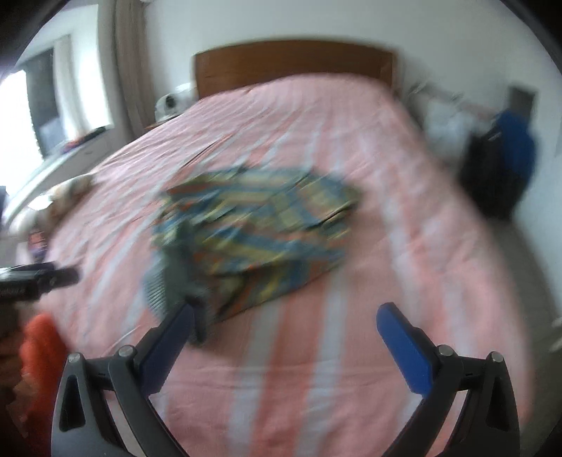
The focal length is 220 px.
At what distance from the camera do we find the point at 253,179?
0.481 m

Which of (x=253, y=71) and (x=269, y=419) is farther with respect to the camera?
(x=253, y=71)

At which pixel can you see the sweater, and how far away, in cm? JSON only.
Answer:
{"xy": [253, 225], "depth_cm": 35.7}

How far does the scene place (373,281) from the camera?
0.279 meters

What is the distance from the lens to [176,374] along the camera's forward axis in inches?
7.57

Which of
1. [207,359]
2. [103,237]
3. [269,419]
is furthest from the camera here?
[103,237]

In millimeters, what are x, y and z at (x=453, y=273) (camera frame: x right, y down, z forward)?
(274, 52, 270)

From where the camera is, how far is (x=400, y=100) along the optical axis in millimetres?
1408

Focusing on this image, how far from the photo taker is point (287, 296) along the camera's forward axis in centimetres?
26.0

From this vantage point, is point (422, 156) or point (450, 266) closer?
point (450, 266)

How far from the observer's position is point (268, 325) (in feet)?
0.769

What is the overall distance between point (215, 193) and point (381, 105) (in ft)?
4.320

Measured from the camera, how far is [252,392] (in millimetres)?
184

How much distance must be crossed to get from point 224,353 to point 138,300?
0.518 ft

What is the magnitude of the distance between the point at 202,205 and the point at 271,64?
1655 millimetres

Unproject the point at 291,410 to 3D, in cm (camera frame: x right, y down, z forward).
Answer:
(0.7, 17.2, 17.1)

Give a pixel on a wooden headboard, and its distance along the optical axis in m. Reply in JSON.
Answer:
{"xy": [292, 67], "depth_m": 1.317}

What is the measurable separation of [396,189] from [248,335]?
42.2 cm

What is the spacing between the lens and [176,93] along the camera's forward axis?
169.8cm
